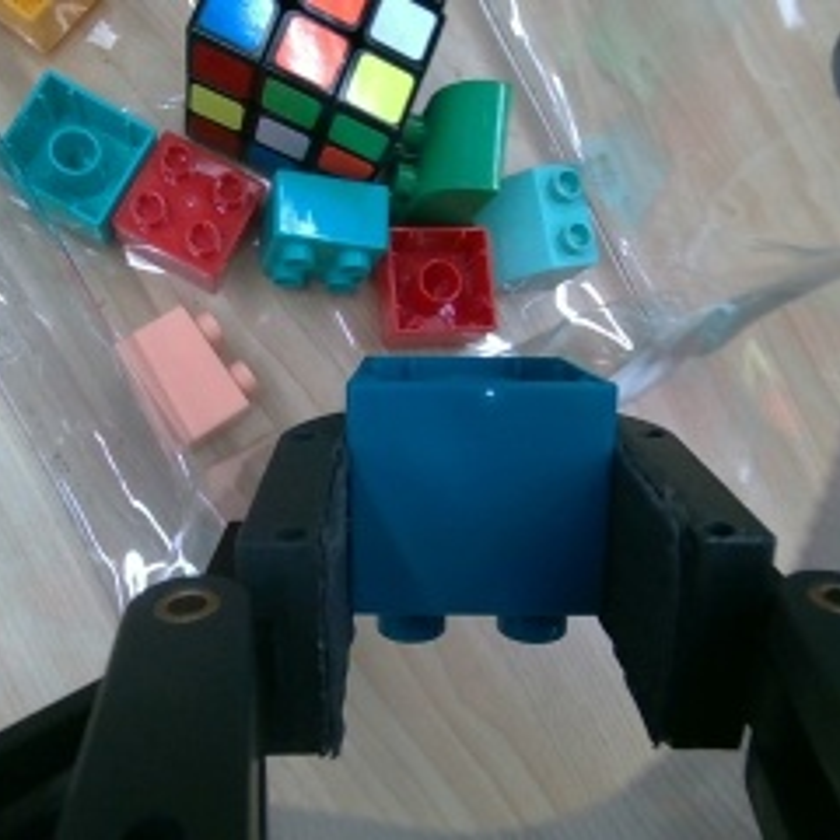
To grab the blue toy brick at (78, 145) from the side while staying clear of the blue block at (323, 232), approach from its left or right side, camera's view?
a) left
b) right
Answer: a
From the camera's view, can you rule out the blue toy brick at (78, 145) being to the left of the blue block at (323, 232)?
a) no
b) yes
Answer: a
